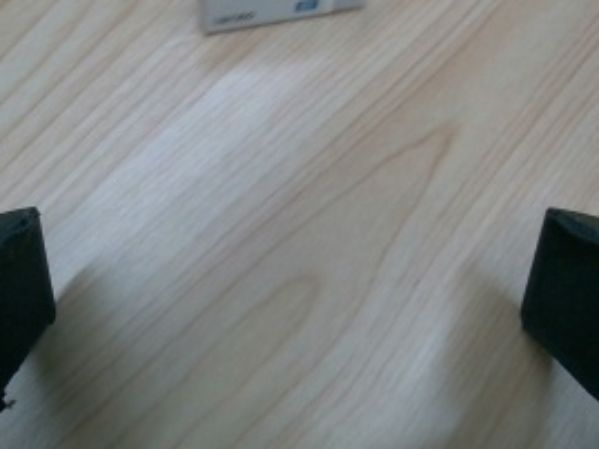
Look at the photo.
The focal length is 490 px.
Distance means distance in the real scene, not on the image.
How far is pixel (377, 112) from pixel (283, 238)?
Approximately 4.0 centimeters
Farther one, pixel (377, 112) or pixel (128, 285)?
Pixel (377, 112)
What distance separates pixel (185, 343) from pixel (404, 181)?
Approximately 5.9 centimeters
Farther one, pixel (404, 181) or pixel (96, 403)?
Pixel (404, 181)
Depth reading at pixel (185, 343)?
Approximately 9.2 centimeters
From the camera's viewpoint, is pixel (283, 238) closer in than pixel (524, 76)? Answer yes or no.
Yes
